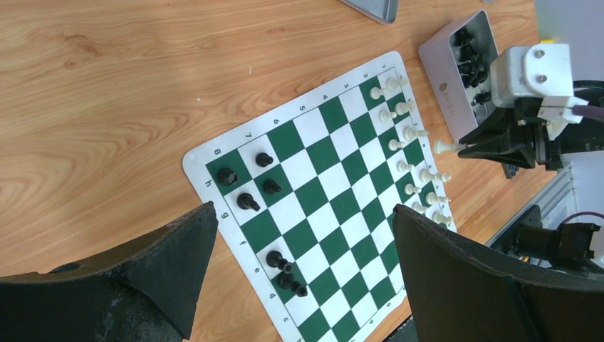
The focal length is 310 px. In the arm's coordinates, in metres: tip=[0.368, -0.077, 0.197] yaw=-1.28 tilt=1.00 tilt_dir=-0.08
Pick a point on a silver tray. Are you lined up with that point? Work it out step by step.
Silver tray: pixel (382, 16)
Spot straight below the gripper: (214, 191)
Error right in the picture ≈ 0.219 m
Error up in the picture ≈ 0.236 m
Picture right, in the arm's axes = (cos(yaw), sin(yaw)) = (cos(-1.28), sin(-1.28)) = (0.287, -0.958)
Picture up, in the arm's axes = (-sin(yaw), cos(yaw)) = (0.958, 0.287)
Move = error right * picture right + error up * picture up = 0.219 * (0.287, -0.958) + 0.236 * (0.958, 0.287) = (0.289, -0.142) m
Target = tip + move = (0.368, -0.077) + (0.289, -0.142) = (0.657, -0.219) m
Distance to move = sqrt(0.289^2 + (-0.142)^2) = 0.322 m
Lined up (within 0.02 m)? 0.322 >= 0.02, so no
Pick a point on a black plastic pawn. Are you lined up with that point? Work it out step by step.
Black plastic pawn: pixel (278, 261)
Spot straight below the gripper: (214, 191)
Error right in the picture ≈ 0.067 m
Error up in the picture ≈ -0.077 m
Picture right, in the arm's axes = (cos(yaw), sin(yaw)) = (cos(-1.28), sin(-1.28)) = (0.287, -0.958)
Picture up, in the arm's axes = (-sin(yaw), cos(yaw)) = (0.958, 0.287)
Move = error right * picture right + error up * picture up = 0.067 * (0.287, -0.958) + (-0.077) * (0.958, 0.287) = (-0.055, -0.086) m
Target = tip + move = (0.368, -0.077) + (-0.055, -0.086) = (0.313, -0.163) m
Distance to move = sqrt((-0.055)^2 + (-0.086)^2) = 0.102 m
Lined up (within 0.02 m)? 0.102 >= 0.02, so no
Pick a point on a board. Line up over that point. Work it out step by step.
Board: pixel (321, 221)
Spot straight below the gripper: (214, 191)
Error right in the picture ≈ 0.131 m
Error up in the picture ≈ -0.038 m
Picture right, in the arm's axes = (cos(yaw), sin(yaw)) = (cos(-1.28), sin(-1.28)) = (0.287, -0.958)
Picture up, in the arm's axes = (-sin(yaw), cos(yaw)) = (0.958, 0.287)
Move = error right * picture right + error up * picture up = 0.131 * (0.287, -0.958) + (-0.038) * (0.958, 0.287) = (0.001, -0.136) m
Target = tip + move = (0.368, -0.077) + (0.001, -0.136) = (0.369, -0.213) m
Distance to move = sqrt(0.001^2 + (-0.136)^2) = 0.136 m
Lined up to begin with (within 0.02 m)? 0.136 >= 0.02, so no
